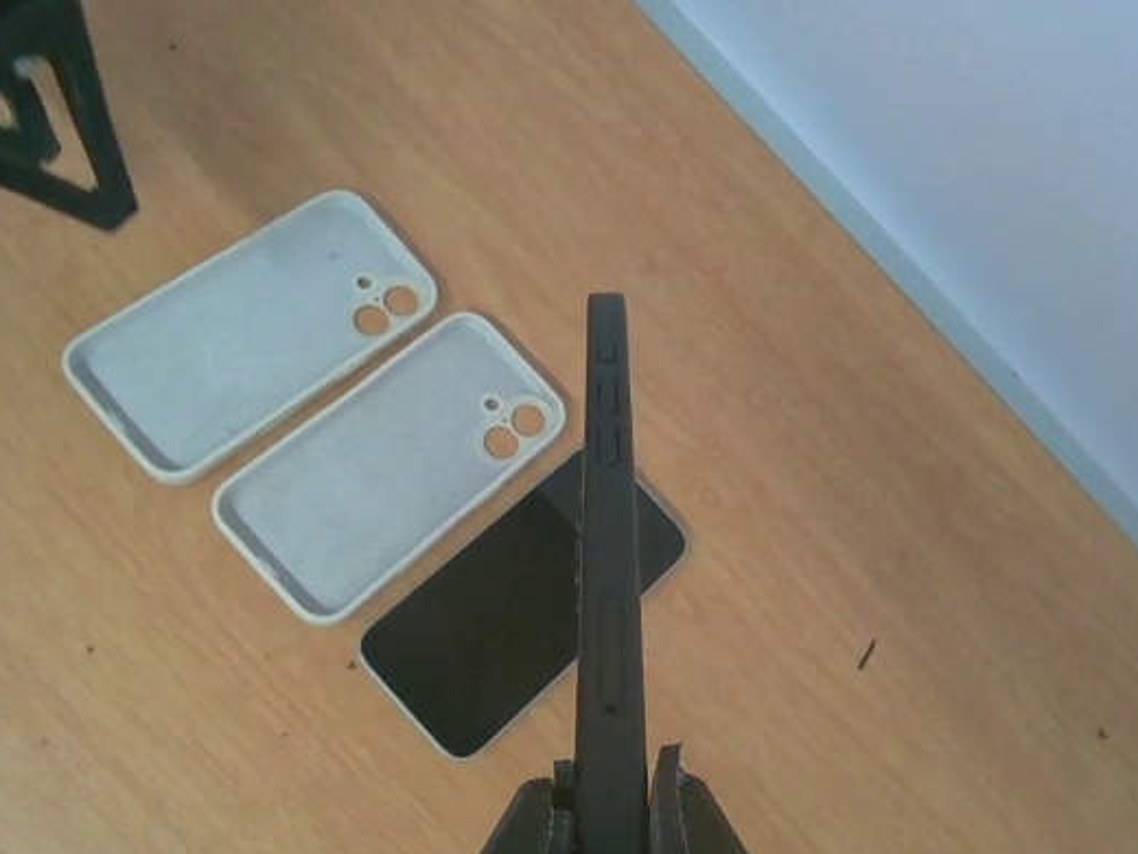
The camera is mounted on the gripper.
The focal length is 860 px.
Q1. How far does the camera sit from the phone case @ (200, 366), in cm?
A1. The depth is 37 cm.

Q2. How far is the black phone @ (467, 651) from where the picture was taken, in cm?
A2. Approximately 37 cm.

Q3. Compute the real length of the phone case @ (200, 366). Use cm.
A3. around 15 cm

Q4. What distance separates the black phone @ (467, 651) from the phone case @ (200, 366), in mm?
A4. 169 mm

